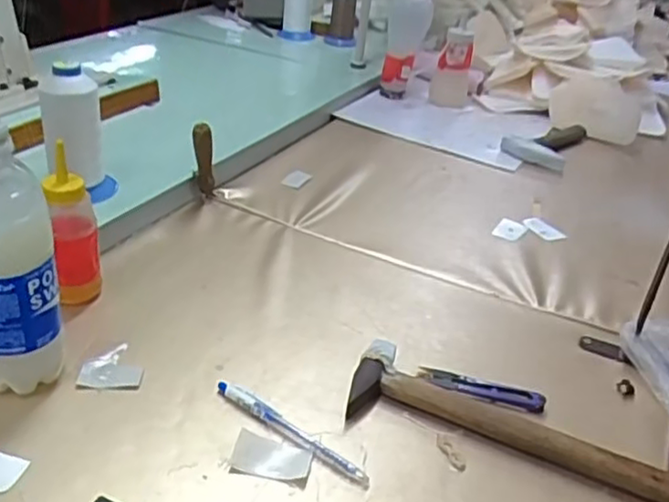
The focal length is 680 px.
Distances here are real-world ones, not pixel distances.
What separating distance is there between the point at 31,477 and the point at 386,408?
25.8 cm

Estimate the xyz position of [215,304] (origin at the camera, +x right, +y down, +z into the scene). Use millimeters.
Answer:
(-110, 49, 625)

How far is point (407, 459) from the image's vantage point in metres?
0.492

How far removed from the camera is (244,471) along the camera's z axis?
1.521ft

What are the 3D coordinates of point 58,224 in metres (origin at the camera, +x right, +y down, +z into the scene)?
(-0.230, -0.023, 0.560)

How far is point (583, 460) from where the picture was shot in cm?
49.3

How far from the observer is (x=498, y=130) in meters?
1.086

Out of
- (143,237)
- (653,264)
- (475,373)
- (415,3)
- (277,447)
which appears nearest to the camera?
(277,447)

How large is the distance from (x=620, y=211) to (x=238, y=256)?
51.4 cm

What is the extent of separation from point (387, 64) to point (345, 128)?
21.7 centimetres

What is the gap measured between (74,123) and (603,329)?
1.831 ft

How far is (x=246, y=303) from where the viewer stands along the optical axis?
62.8cm

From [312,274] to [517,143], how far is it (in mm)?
481

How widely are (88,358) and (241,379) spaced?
125 mm

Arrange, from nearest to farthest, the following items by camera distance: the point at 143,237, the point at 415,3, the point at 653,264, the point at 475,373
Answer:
the point at 475,373 → the point at 143,237 → the point at 653,264 → the point at 415,3

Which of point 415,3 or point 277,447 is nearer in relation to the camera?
point 277,447

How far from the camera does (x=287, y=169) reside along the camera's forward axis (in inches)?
34.64

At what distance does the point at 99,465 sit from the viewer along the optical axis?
45.4cm

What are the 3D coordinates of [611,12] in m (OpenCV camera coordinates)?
(0.591, -0.509, 1.480)

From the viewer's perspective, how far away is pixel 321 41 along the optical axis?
133.8cm

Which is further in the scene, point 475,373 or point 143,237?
point 143,237

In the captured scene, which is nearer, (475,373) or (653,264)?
(475,373)

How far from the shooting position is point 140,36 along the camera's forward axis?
4.318ft
